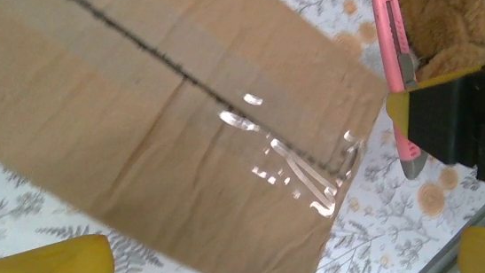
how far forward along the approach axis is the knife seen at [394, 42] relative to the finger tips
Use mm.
Counting only the direction the gripper points, the knife seen at [394, 42] is ahead of the jaw tips by 202 mm.
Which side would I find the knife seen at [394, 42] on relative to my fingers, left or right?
Relative to the end effector, the knife seen at [394, 42] falls on the right.
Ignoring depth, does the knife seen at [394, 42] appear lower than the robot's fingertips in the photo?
No.
